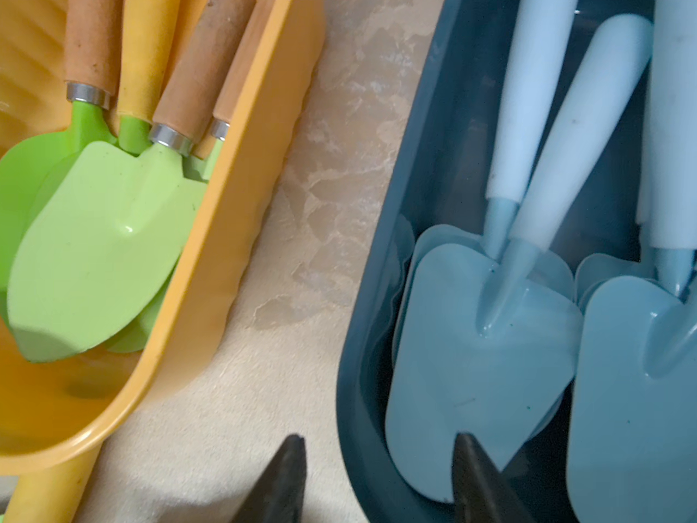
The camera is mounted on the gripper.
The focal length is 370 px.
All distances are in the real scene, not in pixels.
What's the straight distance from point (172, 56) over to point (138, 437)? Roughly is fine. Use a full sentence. Point (172, 56) and point (138, 437) are 19 cm apart.
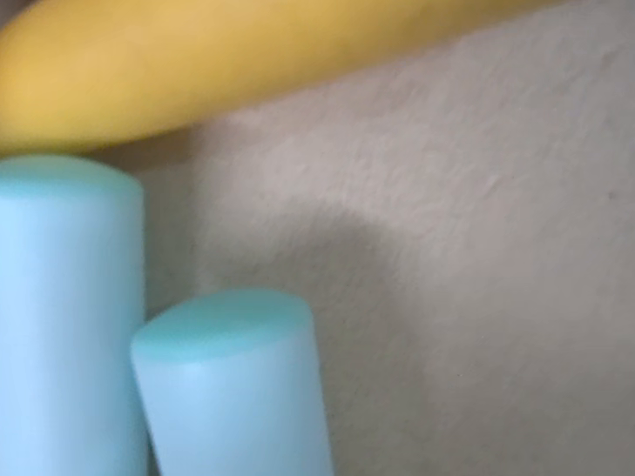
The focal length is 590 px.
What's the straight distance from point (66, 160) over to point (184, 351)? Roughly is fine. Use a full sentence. Point (66, 160) and point (184, 351) are 3 cm apart.
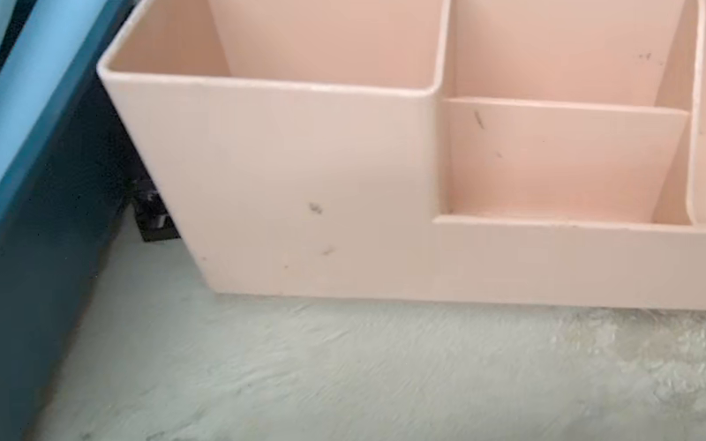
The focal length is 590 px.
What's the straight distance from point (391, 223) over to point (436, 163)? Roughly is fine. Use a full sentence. Point (391, 223) and point (436, 163) are 3 cm apart.
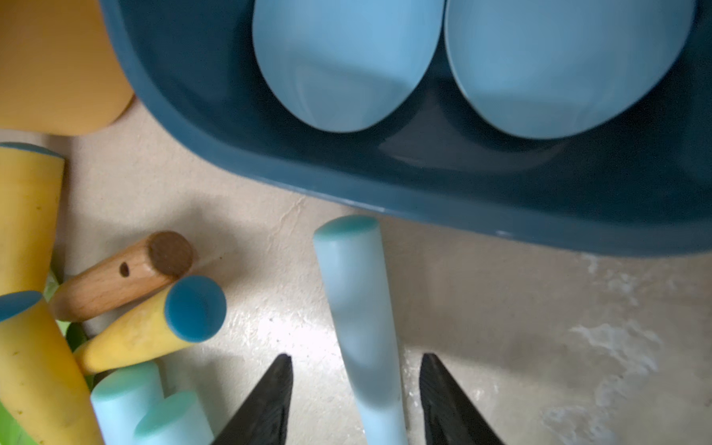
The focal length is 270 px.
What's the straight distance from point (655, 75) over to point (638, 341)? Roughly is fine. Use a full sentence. Point (655, 75) and point (638, 341) are 9 cm apart.
